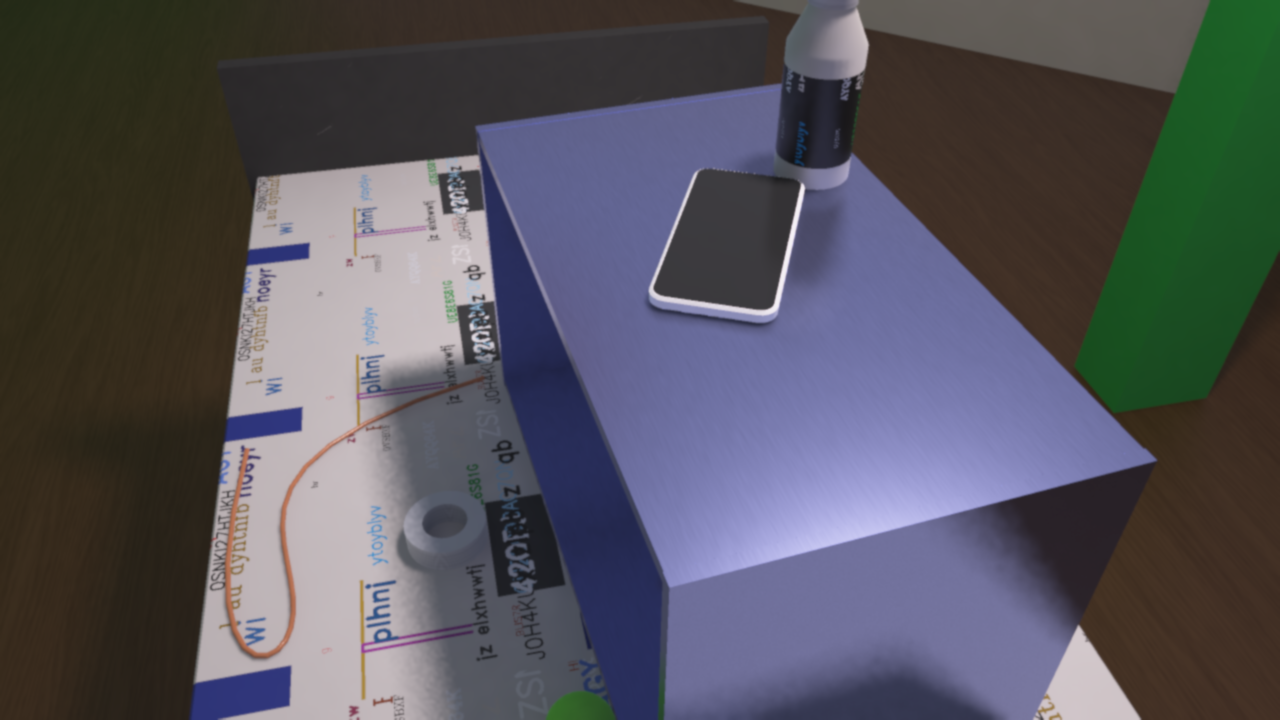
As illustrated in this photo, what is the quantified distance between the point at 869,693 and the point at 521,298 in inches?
16.56

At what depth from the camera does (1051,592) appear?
1.687ft

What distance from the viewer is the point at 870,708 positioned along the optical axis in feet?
1.75

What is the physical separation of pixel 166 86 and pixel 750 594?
3.04m

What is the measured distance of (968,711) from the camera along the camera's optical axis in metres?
0.57

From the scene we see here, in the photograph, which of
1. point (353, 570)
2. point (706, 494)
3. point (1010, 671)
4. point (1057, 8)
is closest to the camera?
point (706, 494)

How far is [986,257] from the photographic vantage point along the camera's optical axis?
2.31m

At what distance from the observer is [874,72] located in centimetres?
306.1

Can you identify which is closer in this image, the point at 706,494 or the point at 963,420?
the point at 706,494

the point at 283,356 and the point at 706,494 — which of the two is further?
the point at 283,356

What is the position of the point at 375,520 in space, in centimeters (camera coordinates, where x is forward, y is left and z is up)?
(74.6, 19.5, -11.8)

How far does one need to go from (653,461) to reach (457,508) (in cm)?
31.0

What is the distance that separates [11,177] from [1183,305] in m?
2.68

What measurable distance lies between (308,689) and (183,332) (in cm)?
163.5

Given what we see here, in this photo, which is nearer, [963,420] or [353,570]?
[963,420]

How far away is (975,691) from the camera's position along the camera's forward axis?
559mm

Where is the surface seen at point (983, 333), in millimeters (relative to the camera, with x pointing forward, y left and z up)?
(538, -183, 14)

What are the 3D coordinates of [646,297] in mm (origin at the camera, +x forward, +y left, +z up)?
(560, -4, 35)

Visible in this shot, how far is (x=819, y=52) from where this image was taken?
59.4 centimetres

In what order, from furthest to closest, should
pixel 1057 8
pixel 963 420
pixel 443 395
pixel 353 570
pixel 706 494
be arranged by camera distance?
pixel 1057 8 > pixel 443 395 > pixel 353 570 > pixel 963 420 > pixel 706 494

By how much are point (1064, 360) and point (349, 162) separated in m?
1.49

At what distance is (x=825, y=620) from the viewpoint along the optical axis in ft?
1.52

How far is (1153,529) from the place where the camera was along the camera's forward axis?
5.551ft
